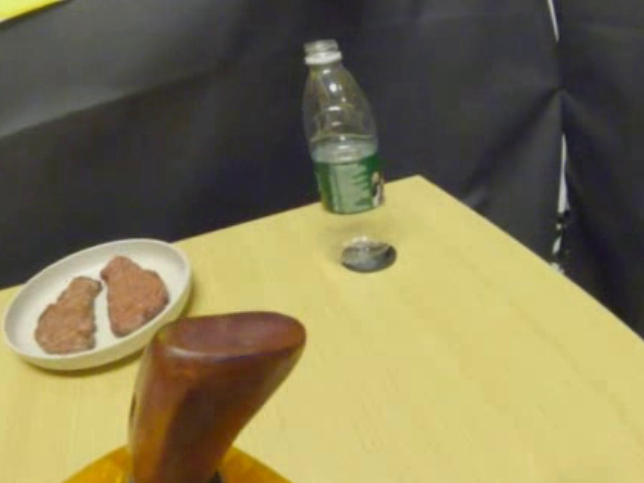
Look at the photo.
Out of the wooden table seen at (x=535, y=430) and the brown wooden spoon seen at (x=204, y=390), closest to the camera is the brown wooden spoon.
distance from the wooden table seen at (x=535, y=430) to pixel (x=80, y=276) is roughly 46.2 centimeters
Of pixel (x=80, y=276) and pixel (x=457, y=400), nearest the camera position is pixel (x=457, y=400).
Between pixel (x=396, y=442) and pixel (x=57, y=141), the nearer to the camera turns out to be pixel (x=396, y=442).
